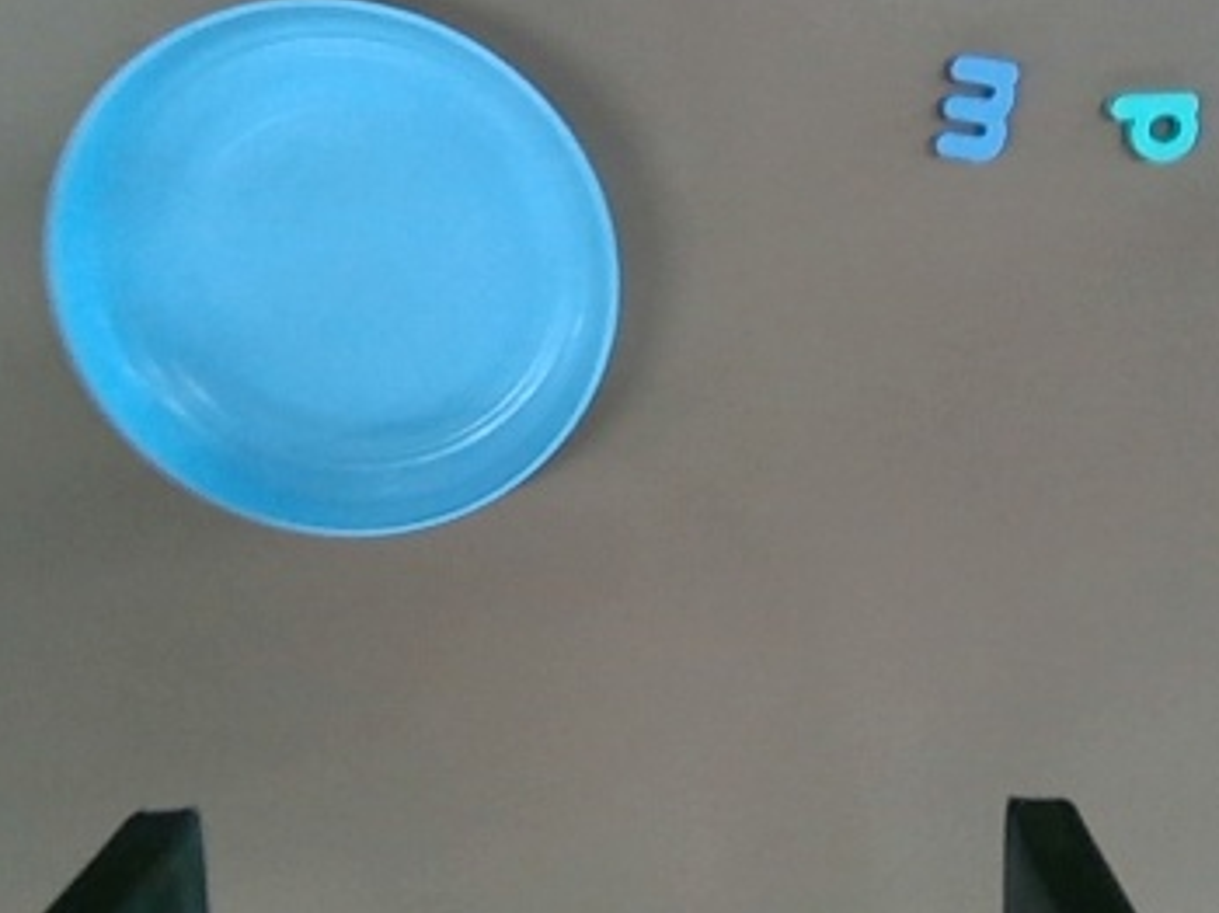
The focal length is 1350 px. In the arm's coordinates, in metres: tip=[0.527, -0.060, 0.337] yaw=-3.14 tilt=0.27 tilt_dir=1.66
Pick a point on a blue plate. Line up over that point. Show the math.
Blue plate: pixel (332, 242)
Spot straight below the gripper: (642, 162)
Error right in the image ~ -0.112 m
Error up in the image ~ -0.025 m
Image right, in the arm's axes = (cos(yaw), sin(yaw)) = (cos(-3.14), sin(-3.14)) = (-1.000, -0.002)
Image up, in the arm's axes = (-sin(yaw), cos(yaw)) = (0.002, -1.000)
Move = error right * image right + error up * image up = -0.112 * (-1.000, -0.002) + (-0.025) * (0.002, -1.000) = (0.112, 0.025) m
Goal = tip + move = (0.527, -0.060) + (0.112, 0.025) = (0.639, -0.035) m
Distance to move = sqrt(0.112**2 + 0.025**2) = 0.115 m
Already lined up (within 0.02 m)? 0.115 >= 0.02, so no
